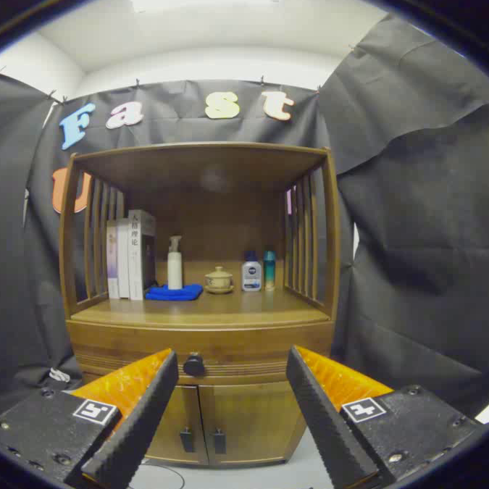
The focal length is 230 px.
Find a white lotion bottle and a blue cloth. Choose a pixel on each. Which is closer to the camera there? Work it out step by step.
White lotion bottle: pixel (173, 262), depth ≈ 69.8 cm
Blue cloth: pixel (160, 293), depth ≈ 60.1 cm
Depths: 60.1 < 69.8
Answer: blue cloth
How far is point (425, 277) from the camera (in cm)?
56.5
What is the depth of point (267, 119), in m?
1.072
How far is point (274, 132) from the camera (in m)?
1.079
